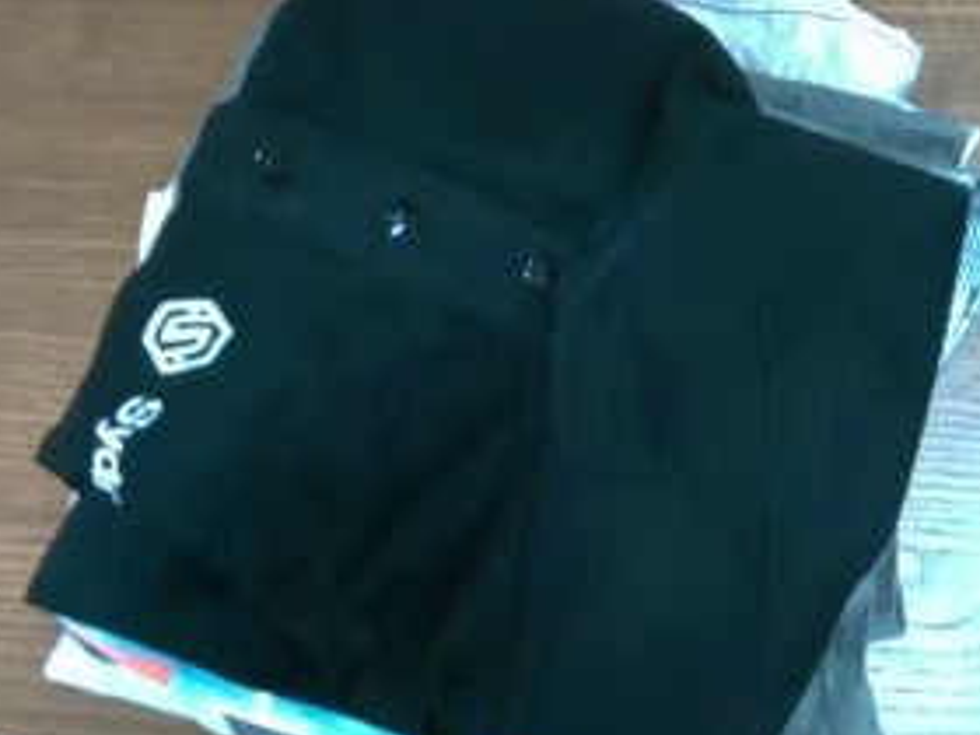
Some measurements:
will need to grip the black cloth, how wide is it
Give it in mm.

213 mm

